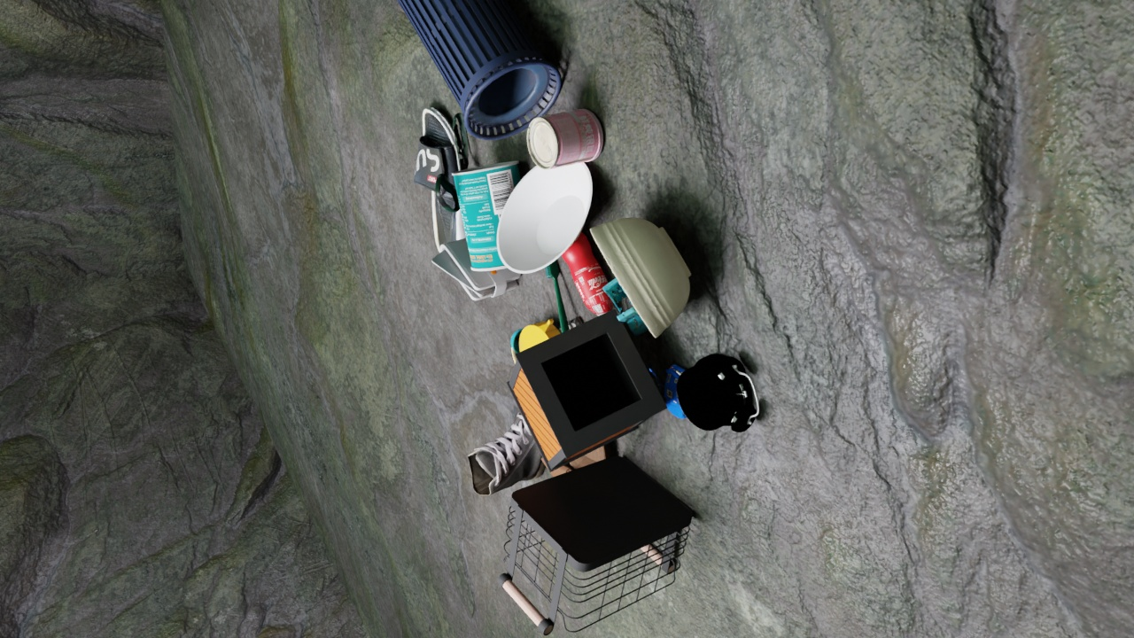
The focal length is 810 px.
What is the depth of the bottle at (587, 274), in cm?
110.7
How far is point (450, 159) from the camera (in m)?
1.23
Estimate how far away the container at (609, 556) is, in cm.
111.8
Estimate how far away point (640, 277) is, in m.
0.92
